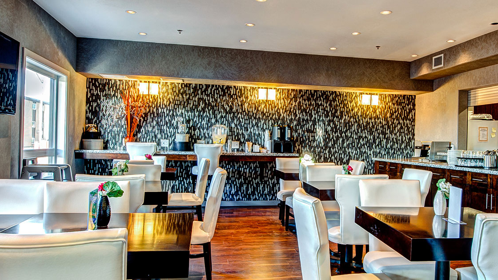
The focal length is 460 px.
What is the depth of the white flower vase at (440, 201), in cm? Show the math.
Edges: (440, 190), (440, 215)
Actual size ≈ 13.6 cm
Size in pixels = 215 - 190 = 25 px
Depth = focal length * actual size / size in pixels = 460 * 13.6 / 25 = 250.2 cm
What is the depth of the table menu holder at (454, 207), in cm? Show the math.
Edges: (459, 187), (455, 223)
Actual size ≈ 18.4 cm
Size in pixels = sqrt((459 - 455)^2 + (223 - 187)^2) = 36 px
Depth = focal length * actual size / size in pixels = 460 * 18.4 / 36 = 235.1 cm
